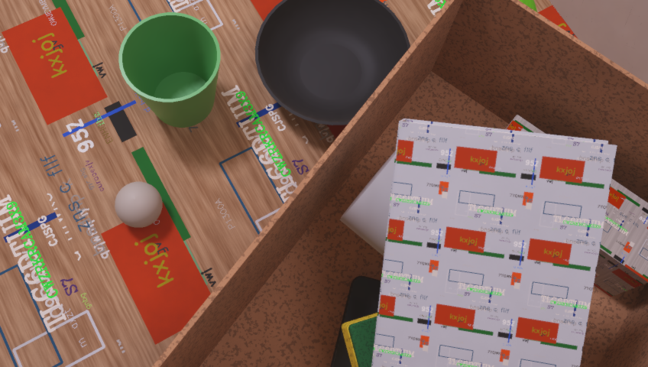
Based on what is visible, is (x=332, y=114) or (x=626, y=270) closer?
(x=626, y=270)

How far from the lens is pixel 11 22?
0.71 m

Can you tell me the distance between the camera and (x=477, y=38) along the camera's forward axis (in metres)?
0.63

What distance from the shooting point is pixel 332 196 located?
26.54 inches

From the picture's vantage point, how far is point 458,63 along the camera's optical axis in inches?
26.79

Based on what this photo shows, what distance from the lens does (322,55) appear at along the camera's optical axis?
0.72 meters

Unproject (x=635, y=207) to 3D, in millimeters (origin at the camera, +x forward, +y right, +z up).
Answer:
(616, 278, -21)

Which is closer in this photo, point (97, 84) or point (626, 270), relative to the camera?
point (626, 270)

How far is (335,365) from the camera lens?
24.27 inches

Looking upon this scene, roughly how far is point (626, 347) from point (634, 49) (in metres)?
0.72

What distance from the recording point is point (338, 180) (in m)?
0.64

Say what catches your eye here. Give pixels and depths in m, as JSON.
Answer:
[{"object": "ball", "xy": [138, 204], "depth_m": 0.620}, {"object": "bowl", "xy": [328, 55], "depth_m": 0.721}, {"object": "cup", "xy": [173, 66], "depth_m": 0.694}]

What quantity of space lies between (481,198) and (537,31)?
0.645ft

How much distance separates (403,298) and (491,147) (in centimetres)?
11.8

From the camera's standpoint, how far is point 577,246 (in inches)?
17.30

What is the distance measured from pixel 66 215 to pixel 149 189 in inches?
3.63

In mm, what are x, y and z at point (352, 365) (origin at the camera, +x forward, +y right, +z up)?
(536, 22, -141)

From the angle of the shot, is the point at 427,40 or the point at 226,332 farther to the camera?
the point at 226,332
